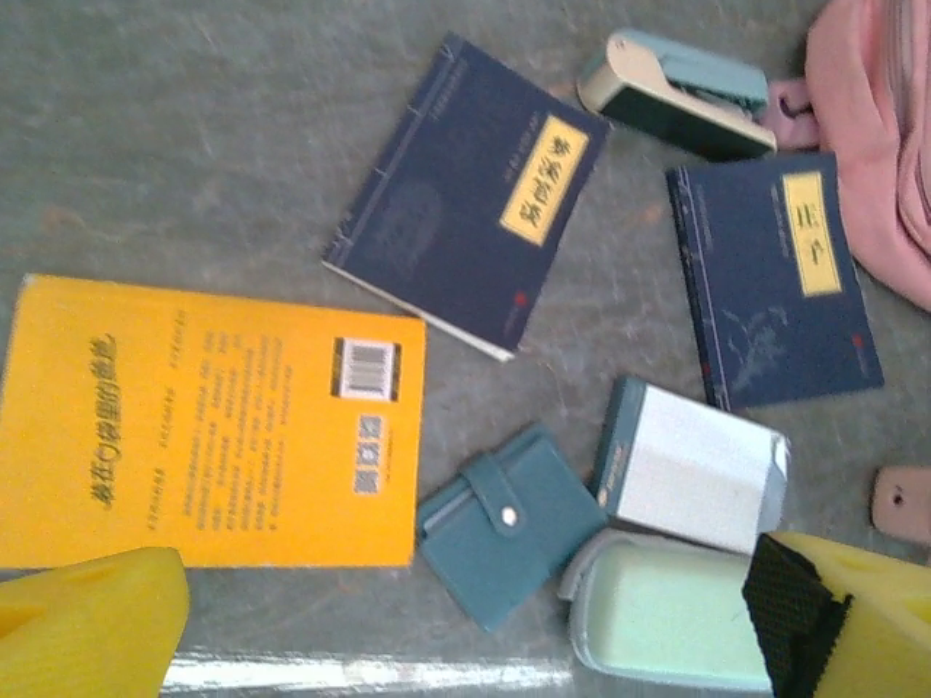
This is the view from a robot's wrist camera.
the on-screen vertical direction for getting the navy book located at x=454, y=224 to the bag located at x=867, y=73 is up
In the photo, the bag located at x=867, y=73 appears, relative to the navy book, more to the right.
